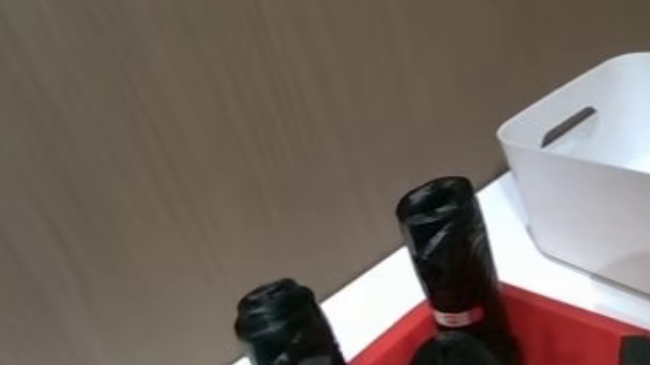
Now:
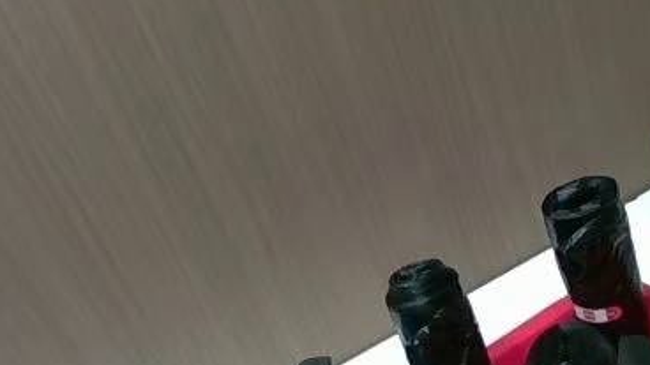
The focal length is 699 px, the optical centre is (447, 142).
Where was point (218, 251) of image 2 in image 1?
[19, 293]
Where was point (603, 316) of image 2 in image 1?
[465, 319]
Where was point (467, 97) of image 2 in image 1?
[301, 102]
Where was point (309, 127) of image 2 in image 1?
[126, 143]
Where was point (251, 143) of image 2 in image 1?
[55, 165]
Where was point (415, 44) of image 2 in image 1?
[243, 47]
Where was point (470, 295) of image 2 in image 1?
[316, 310]
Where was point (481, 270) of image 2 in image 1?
[325, 283]
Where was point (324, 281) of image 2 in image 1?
[152, 313]
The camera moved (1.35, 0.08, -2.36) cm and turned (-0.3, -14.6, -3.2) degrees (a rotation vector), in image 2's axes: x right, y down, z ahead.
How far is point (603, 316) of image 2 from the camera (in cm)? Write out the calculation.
Same point in image 1: (465, 319)
Lens distortion: small
Corrected for the turn = (465, 319) rotated by (0.3, 14.6, 3.2) degrees = (638, 328)
Shift in x = 638 - 603 = 35 px
Pixels from centre = 638 - 447 = 191 px
Depth = (focal length * move right - pixels from centre * move ahead) / shift = (699 * 1.35 - 191 * (-2.36)) / 35 = (943.65 - (-450.76)) / 35 = 1394.41 / 35 = 39.8 cm
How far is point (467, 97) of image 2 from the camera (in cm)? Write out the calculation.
Same point in image 1: (301, 102)
Lens distortion: small
Corrected for the turn = (301, 102) rotated by (0.3, 14.6, 3.2) degrees = (484, 96)
Shift in x = 484 - 467 = 17 px
Pixels from centre = 484 - 447 = 37 px
Depth = (focal length * move right - pixels from centre * move ahead) / shift = (699 * 1.35 - 37 * (-2.36)) / 17 = (943.65 - (-87.32)) / 17 = 1030.97 / 17 = 60.6 cm
